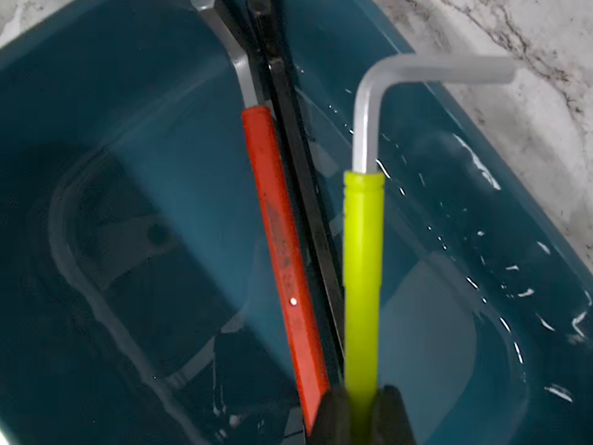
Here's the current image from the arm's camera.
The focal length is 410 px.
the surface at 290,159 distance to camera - 0.19 m
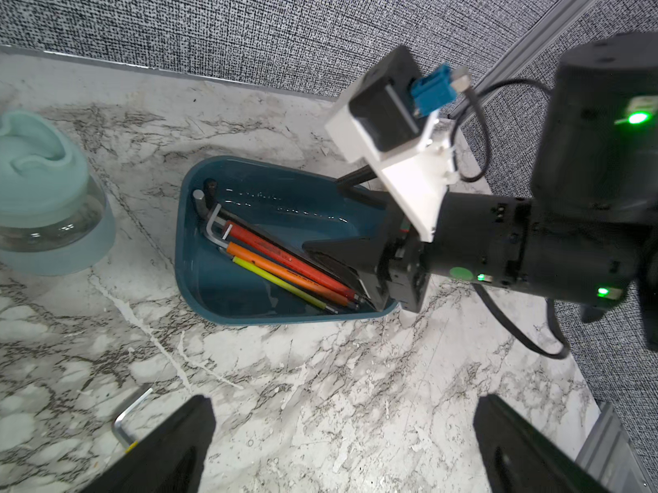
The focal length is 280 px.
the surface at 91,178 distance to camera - 0.21 m
